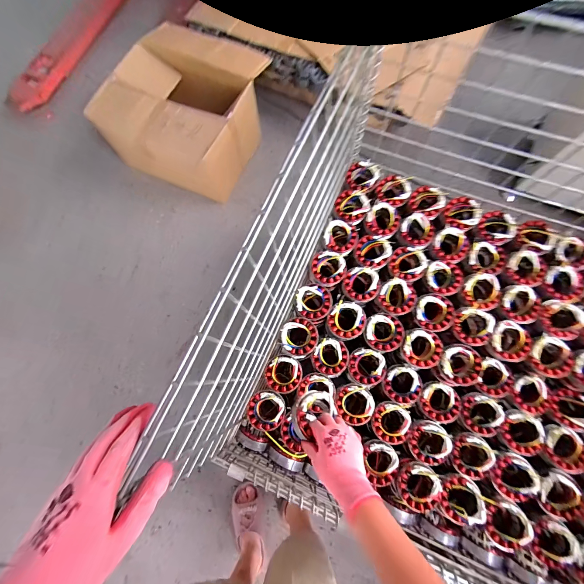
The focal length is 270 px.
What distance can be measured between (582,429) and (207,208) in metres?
1.36

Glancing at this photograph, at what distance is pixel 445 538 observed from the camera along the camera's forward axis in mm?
591

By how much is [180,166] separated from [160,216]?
10.69 inches

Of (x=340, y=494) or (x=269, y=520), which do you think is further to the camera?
(x=269, y=520)

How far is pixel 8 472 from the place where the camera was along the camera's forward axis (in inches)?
46.01

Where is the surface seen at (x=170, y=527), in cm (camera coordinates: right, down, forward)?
(-42.1, 81.6, 95.2)

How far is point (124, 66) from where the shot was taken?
106.1 centimetres

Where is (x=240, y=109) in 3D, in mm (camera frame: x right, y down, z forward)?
(-191, -680, 1022)

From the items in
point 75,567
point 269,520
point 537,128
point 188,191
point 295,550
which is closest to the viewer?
point 75,567

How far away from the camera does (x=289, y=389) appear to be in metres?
0.65

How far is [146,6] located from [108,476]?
2.12 metres

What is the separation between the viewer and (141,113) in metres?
1.04

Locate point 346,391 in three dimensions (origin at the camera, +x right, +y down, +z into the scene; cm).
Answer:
(12.8, 23.4, 64.4)

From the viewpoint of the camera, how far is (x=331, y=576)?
1.940ft

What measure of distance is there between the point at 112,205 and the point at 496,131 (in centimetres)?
163.2

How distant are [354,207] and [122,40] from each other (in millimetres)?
1749

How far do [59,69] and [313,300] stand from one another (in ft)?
6.43

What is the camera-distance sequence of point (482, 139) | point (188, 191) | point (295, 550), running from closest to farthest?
point (482, 139), point (295, 550), point (188, 191)

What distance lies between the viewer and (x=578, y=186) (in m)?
0.58

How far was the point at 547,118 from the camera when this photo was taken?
0.48 meters

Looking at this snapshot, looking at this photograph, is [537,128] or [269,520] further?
[269,520]

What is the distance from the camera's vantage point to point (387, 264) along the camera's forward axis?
2.262 feet
